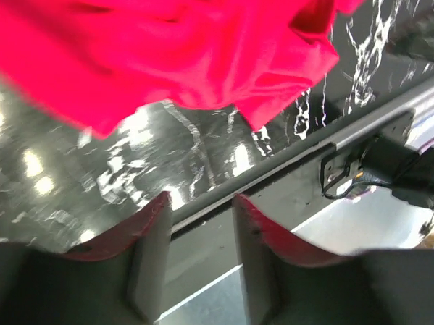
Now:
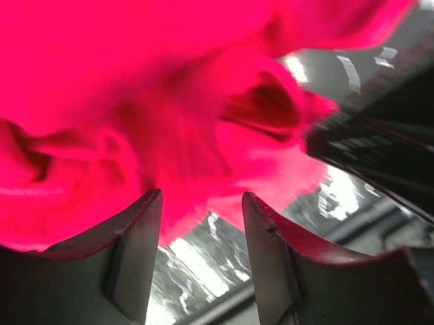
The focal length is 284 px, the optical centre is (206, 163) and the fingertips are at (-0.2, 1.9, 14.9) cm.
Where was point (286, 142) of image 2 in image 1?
[312, 44]
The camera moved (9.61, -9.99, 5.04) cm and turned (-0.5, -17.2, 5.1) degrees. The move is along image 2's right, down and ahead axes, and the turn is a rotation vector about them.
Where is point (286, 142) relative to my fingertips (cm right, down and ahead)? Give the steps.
Match in image 1: (312, 44)
Lens distortion: small
Without the rotation = (312, 44) rotated by (0.5, 17.2, -5.1) degrees = (412, 5)
Shift in y = 5 - 142 = -137 px
Pixels from centre = 5 - 163 = -158 px
Depth = (focal length * move down - pixels from centre * move ahead) / shift = (284 * (-9.99) - (-158) * 5.04) / (-137) = (-2837.16 - (-796.32)) / (-137) = -2040.84 / (-137) = 14.9 cm
Right of the camera = (x - centre x) * depth / focal length = (286 - 206) * 14.9 / 284 = 4.2 cm
Down from the camera = (y - centre y) * depth / focal length = (142 - 163) * 14.9 / 284 = -1.1 cm
From the fingertips = (right, down, depth) - fingertips = (4.2, -1.1, 14.9) - (-0.2, 1.9, 14.9) = (4.4, -3.0, 0.0) cm
Between the fingers? no
